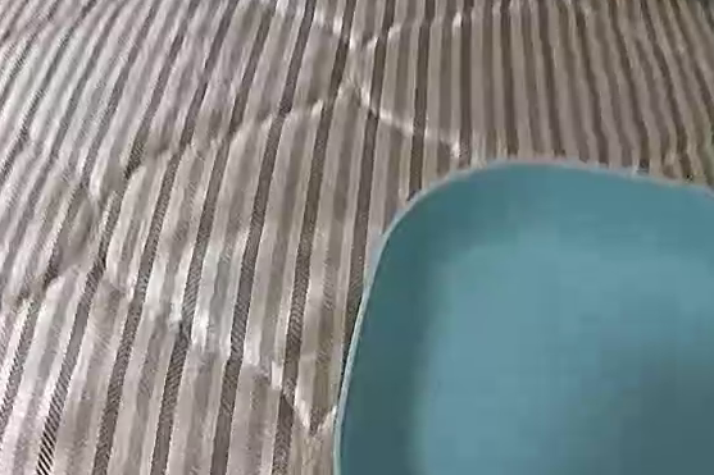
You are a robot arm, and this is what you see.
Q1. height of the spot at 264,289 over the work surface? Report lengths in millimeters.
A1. 0 mm

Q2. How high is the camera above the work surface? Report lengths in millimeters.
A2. 187 mm

